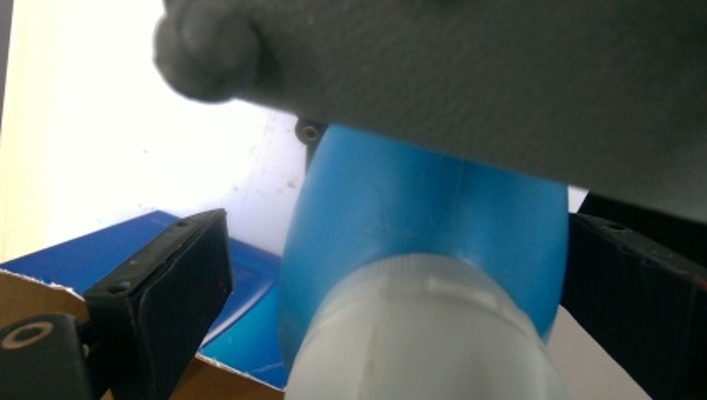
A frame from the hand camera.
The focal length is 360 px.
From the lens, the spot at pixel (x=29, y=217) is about 41.4 cm away.
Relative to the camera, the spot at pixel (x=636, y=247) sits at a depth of 7.5 cm.
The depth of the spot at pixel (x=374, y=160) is 7.7 cm.
